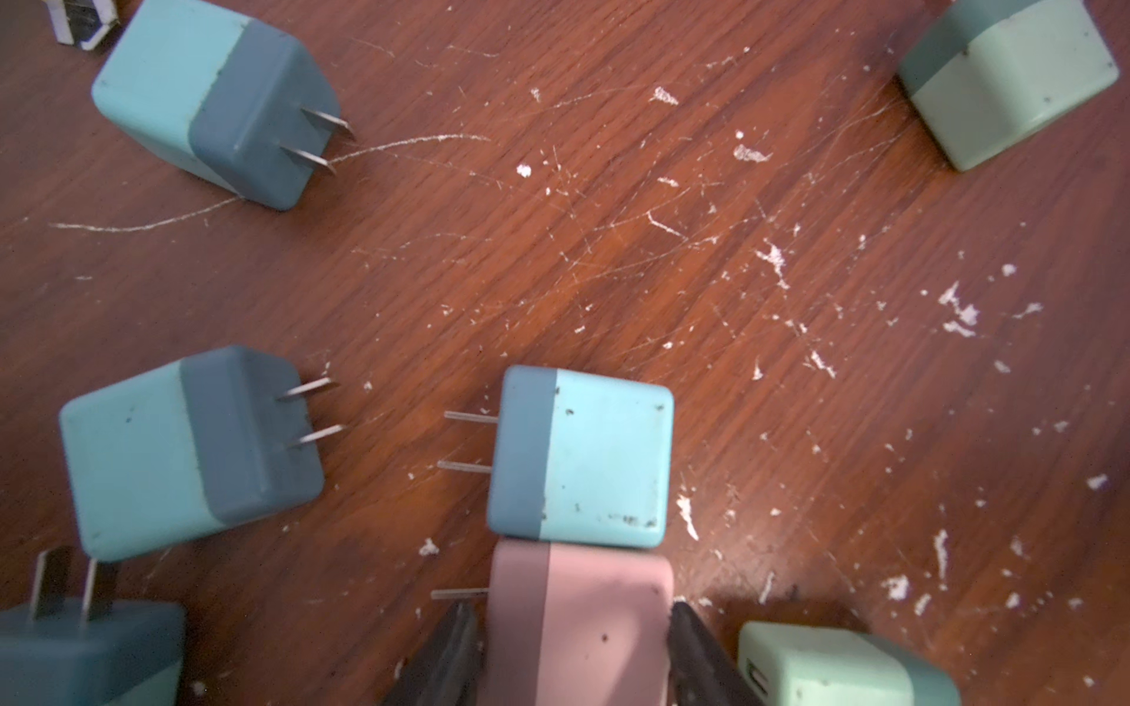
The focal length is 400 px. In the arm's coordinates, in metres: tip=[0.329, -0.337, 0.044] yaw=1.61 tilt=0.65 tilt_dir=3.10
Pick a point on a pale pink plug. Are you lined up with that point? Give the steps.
Pale pink plug: at (575, 617)
Going straight down, the gripper lands at: (566, 608)
Offset right in the picture ≈ 0.002 m
Offset up in the picture ≈ 0.002 m
Picture right, in the arm's axes = (cos(yaw), sin(yaw)) = (cos(1.61), sin(1.61)) = (-0.039, 0.999)
Picture up, in the arm's axes = (-sin(yaw), cos(yaw)) = (-0.999, -0.039)
Move = offset right * picture right + offset up * picture up = 0.002 * (-0.039, 0.999) + 0.002 * (-0.999, -0.039) = (-0.002, 0.002) m
New position = tip + move = (0.329, -0.337) + (-0.002, 0.002) = (0.327, -0.335) m
Length of the move = sqrt((-0.002)^2 + 0.002^2) = 0.003 m
Lined up (within 0.02 m)? 0.003 < 0.02, so yes
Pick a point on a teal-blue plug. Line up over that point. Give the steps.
Teal-blue plug: at (581, 456)
Going straight down, the gripper lands at: (566, 608)
Offset right in the picture ≈ 0.004 m
Offset up in the picture ≈ 0.034 m
Picture right, in the arm's axes = (cos(yaw), sin(yaw)) = (cos(1.61), sin(1.61)) = (-0.039, 0.999)
Picture up, in the arm's axes = (-sin(yaw), cos(yaw)) = (-0.999, -0.039)
Move = offset right * picture right + offset up * picture up = 0.004 * (-0.039, 0.999) + 0.034 * (-0.999, -0.039) = (-0.034, 0.003) m
New position = tip + move = (0.329, -0.337) + (-0.034, 0.003) = (0.295, -0.334) m
Length of the move = sqrt((-0.034)^2 + 0.003^2) = 0.034 m
Lined up already (within 0.02 m)? 0.034 >= 0.02, so no
